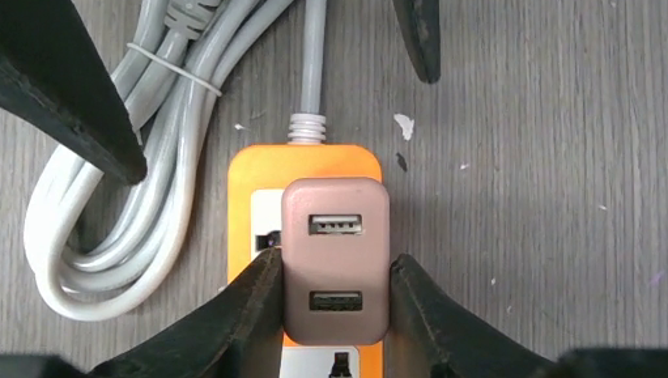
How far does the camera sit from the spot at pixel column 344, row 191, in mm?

Along the camera's viewing axis, the spot at pixel column 344, row 191 is 134 millimeters out.

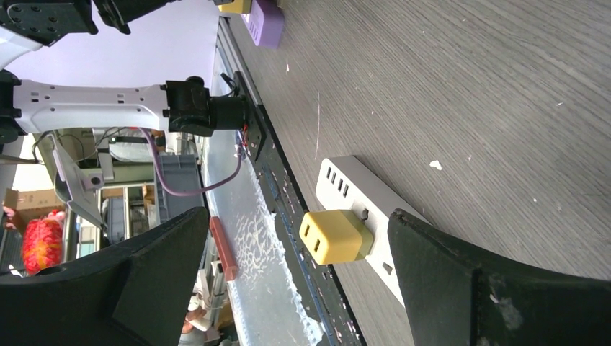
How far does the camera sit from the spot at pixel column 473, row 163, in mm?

Along the camera's viewing axis, the spot at pixel column 473, row 163 is 198 millimeters out.

